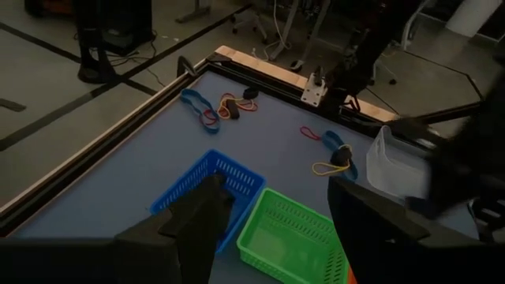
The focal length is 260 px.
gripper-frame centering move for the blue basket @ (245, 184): left by 2.7 centimeters and down by 16.4 centimeters
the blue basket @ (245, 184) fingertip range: 34.2 centimeters
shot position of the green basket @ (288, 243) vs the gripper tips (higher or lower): lower
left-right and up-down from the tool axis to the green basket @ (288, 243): right by 4.4 centimeters and down by 23.5 centimeters
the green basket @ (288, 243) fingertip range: 33.6 centimeters
